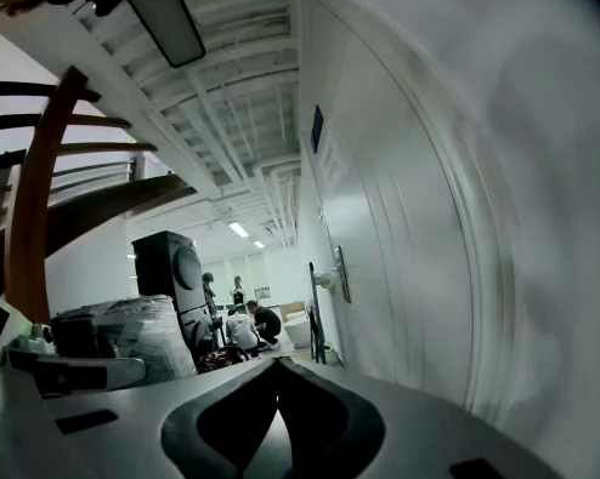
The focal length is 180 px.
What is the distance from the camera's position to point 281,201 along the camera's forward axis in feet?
9.732

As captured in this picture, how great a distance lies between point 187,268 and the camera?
1687mm

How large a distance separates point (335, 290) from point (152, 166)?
3636mm

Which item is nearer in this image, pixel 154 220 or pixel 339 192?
pixel 339 192

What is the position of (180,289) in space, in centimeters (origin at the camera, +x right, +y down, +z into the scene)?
(-115.6, 45.8, 151.3)

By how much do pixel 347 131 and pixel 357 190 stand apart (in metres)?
0.222

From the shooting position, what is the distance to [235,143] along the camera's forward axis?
189.8 centimetres

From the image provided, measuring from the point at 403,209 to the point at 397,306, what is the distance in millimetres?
290

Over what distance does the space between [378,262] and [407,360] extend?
33.3cm

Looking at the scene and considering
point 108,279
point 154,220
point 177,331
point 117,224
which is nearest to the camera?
point 177,331

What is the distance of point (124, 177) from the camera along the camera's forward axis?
7.569ft

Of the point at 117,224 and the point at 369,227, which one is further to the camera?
the point at 117,224

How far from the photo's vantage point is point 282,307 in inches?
156.29

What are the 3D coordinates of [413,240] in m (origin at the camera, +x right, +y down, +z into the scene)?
(0.277, -0.003, 0.421)

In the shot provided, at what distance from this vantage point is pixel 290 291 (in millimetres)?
4440

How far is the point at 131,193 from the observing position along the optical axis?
43.45 inches

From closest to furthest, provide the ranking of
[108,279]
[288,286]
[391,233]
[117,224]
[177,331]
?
[391,233]
[177,331]
[108,279]
[117,224]
[288,286]

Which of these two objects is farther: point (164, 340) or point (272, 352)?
point (272, 352)

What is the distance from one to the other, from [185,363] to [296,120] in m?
2.242

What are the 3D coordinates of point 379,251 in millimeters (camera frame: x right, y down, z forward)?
(266, 36, 599)

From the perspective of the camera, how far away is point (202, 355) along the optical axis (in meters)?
1.503

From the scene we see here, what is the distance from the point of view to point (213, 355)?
129.5 centimetres

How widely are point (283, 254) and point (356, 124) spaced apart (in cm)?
420.6
